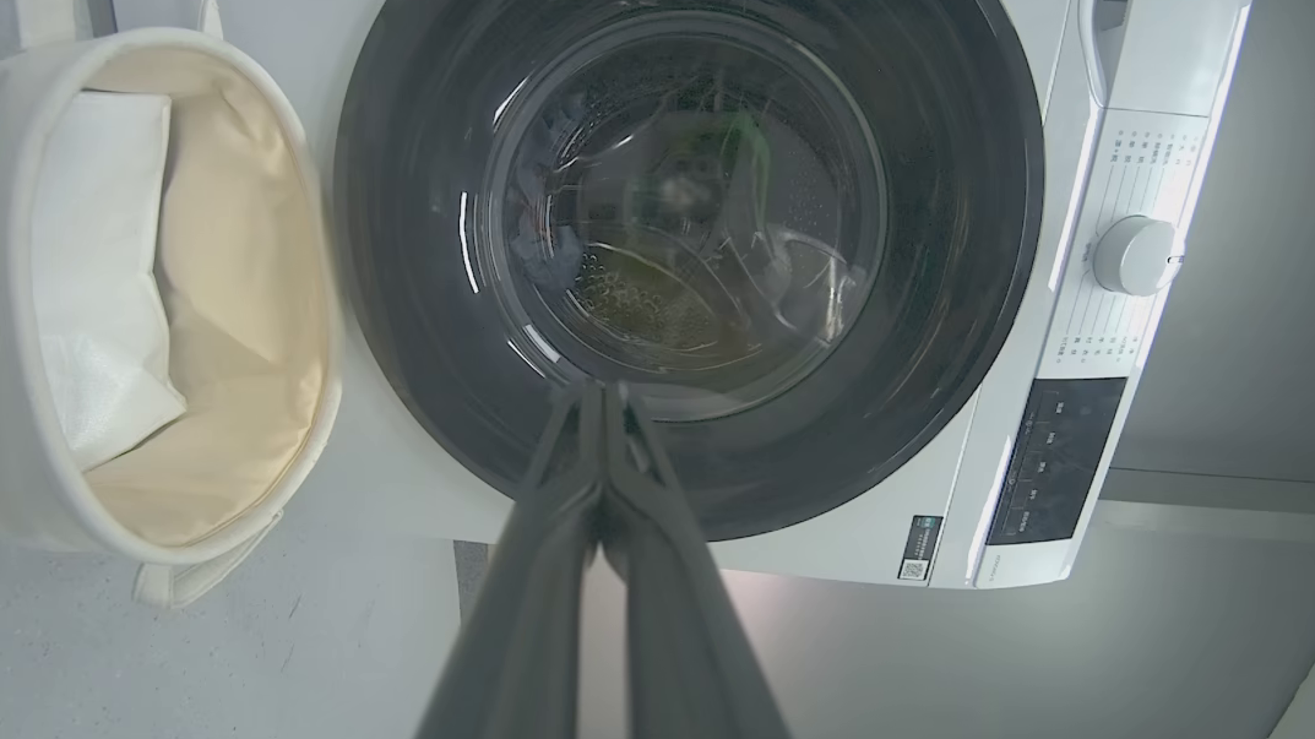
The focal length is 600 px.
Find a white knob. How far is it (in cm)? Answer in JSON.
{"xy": [1133, 255], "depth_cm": 43.6}
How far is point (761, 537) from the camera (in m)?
0.496
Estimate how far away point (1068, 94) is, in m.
0.392
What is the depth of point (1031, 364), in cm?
46.8
